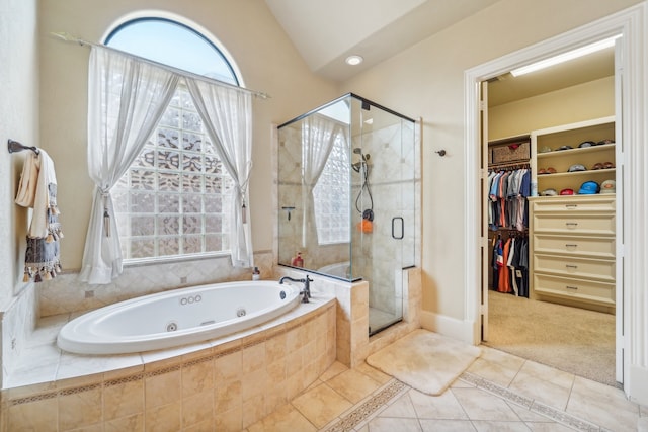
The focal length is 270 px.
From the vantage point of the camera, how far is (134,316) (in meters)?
1.90

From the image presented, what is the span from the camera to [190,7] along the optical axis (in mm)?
2441

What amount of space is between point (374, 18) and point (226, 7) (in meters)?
1.47

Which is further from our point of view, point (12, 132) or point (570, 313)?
point (570, 313)

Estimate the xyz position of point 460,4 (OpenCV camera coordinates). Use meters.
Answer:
(1.13, -1.75, 2.21)

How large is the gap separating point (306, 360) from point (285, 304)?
397 millimetres

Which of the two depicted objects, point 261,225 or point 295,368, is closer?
point 295,368

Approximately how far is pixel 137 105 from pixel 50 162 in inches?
31.7

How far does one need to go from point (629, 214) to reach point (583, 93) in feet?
8.77

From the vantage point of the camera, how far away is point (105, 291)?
6.68 ft

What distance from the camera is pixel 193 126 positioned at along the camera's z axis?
2.50 metres

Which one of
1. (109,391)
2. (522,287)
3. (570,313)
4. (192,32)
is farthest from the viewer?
(522,287)

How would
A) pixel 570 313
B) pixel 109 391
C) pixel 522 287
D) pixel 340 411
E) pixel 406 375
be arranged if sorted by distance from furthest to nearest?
1. pixel 522 287
2. pixel 570 313
3. pixel 406 375
4. pixel 340 411
5. pixel 109 391

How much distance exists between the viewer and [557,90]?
141 inches

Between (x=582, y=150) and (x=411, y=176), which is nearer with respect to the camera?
(x=411, y=176)

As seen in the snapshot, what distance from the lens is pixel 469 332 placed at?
7.80 feet

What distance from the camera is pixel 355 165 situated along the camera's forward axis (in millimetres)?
2551

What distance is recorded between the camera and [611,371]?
6.33 ft

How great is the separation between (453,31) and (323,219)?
2172mm

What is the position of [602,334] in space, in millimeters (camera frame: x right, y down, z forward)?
(2648, 1125, 2539)

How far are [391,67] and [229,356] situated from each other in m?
3.13

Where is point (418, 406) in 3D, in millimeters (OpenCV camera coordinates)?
(575, 1155, 1623)

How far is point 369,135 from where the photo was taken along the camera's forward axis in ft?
8.68
